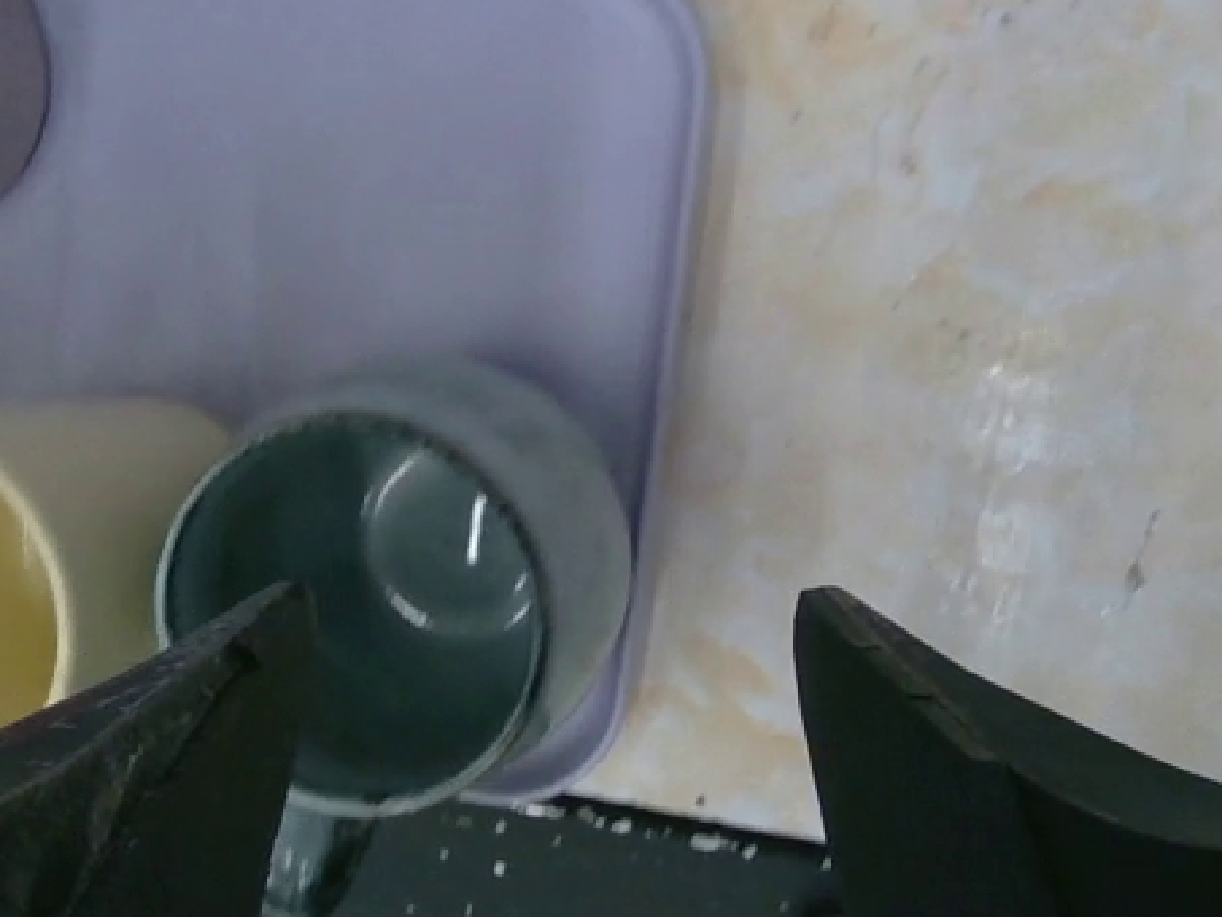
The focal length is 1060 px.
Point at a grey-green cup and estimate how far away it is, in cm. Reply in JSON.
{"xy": [441, 513], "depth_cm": 28.2}
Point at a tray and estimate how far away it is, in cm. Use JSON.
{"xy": [341, 149], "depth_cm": 27.9}
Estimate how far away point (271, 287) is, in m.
0.287
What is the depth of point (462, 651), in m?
0.279
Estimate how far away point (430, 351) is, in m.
0.282
